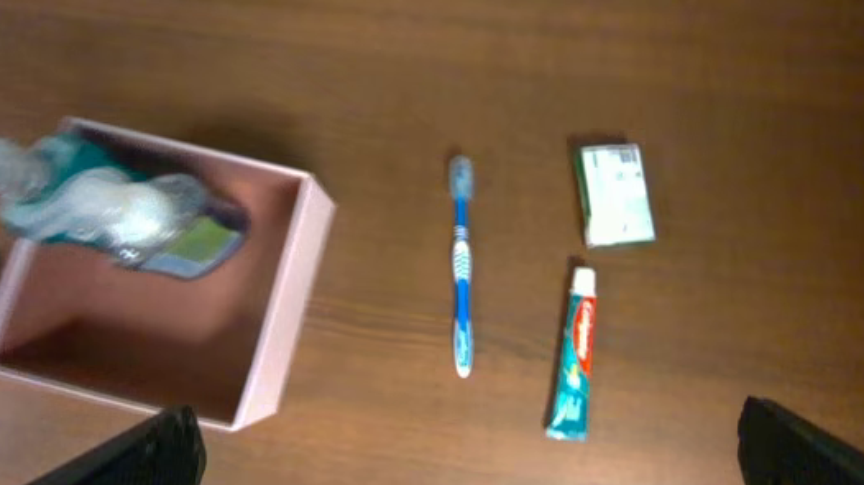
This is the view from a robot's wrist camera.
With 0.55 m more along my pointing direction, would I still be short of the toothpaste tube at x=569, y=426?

no

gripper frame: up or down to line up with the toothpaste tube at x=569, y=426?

In the gripper's own frame, pointing straight at the toothpaste tube at x=569, y=426 requires the gripper to move down.

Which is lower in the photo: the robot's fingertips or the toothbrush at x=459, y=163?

In the photo, the robot's fingertips appear lower than the toothbrush at x=459, y=163.

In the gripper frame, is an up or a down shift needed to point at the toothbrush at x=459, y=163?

For pointing at the toothbrush at x=459, y=163, the required vertical shift in the gripper frame is down.

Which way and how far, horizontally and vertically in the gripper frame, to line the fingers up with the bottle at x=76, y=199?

To center the bottle at x=76, y=199 on the tool axis, the gripper moves 23.2 cm left and 4.0 cm down.

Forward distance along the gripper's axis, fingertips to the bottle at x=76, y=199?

The axial distance from the jaws to the bottle at x=76, y=199 is 22.7 cm.

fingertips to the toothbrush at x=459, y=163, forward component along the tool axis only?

The forward distance from the fingertips along the gripper's pointing direction to the toothbrush at x=459, y=163 is 38.9 cm.

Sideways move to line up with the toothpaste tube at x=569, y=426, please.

The arm's lateral step to align the jaws with the toothpaste tube at x=569, y=426 is 9.3 cm right.

